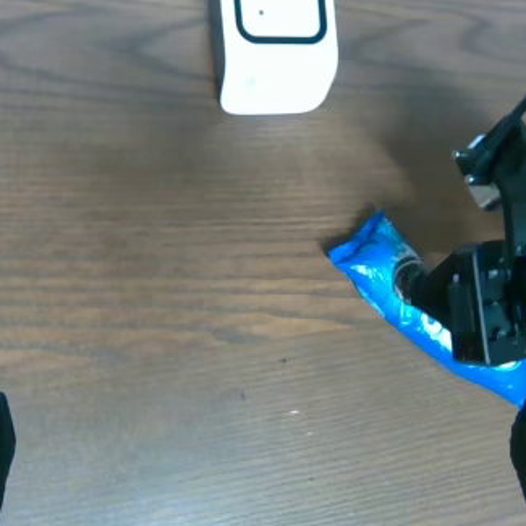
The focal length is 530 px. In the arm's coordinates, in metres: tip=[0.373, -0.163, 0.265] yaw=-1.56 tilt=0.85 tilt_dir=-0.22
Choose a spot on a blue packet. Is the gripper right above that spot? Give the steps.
Blue packet: pixel (364, 258)
Where the gripper would land: (150, 432)
Error right in the image ≈ 0.145 m
Error up in the image ≈ 0.123 m
Image right, in the arm's axes = (cos(yaw), sin(yaw)) = (cos(-1.56), sin(-1.56)) = (0.011, -1.000)
Image up, in the arm's axes = (-sin(yaw), cos(yaw)) = (1.000, 0.011)
Move = error right × image right + error up × image up = 0.145 × (0.011, -1.000) + 0.123 × (1.000, 0.011) = (0.125, -0.144) m
Target = tip + move = (0.373, -0.163) + (0.125, -0.144) = (0.498, -0.307) m
Distance to move = √(0.125² + (-0.144)²) = 0.191 m
Lined up (within 0.02 m)? 0.191 ≥ 0.02, so no
